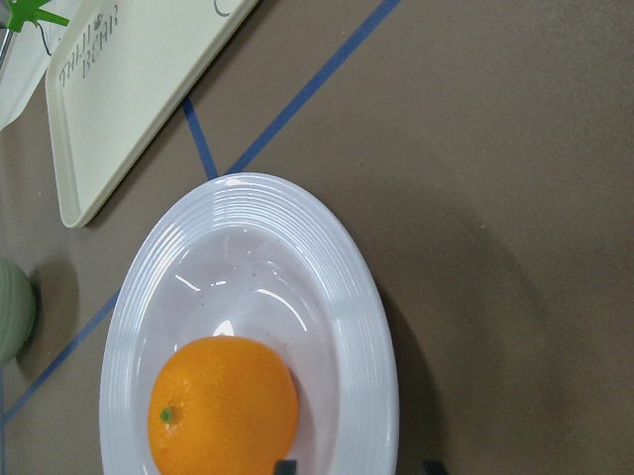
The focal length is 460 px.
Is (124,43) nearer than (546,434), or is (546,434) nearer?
(546,434)

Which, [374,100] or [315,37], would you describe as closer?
[374,100]

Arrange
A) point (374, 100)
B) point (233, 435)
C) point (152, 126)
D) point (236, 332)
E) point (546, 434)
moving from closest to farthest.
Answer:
point (546, 434)
point (233, 435)
point (374, 100)
point (236, 332)
point (152, 126)

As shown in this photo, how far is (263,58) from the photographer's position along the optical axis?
1.010 feet

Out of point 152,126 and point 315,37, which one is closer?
point 315,37

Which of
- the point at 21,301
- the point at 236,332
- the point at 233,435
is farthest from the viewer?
the point at 21,301

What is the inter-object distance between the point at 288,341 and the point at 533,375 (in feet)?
0.390

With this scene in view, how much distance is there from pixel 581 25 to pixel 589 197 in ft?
0.233

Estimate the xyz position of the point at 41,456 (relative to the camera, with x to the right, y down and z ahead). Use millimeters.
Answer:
(-253, 202, 416)

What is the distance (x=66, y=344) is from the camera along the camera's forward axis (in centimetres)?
42.1

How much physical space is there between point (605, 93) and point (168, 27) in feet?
1.154

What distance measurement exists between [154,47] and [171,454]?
348 mm

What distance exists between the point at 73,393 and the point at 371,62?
36.6 centimetres

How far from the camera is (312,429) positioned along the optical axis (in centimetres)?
21.9

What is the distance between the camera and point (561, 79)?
18.3 cm

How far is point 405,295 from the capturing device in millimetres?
210

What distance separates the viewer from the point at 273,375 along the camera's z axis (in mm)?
214

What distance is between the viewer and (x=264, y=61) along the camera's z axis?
30.6 centimetres

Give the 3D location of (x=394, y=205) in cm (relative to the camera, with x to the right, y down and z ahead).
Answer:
(3.8, -1.5, 22.2)

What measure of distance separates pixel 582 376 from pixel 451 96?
0.130 metres

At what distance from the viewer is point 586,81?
177 millimetres

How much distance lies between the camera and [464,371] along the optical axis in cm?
18.7

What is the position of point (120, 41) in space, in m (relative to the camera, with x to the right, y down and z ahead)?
(-0.197, -0.196, 0.457)
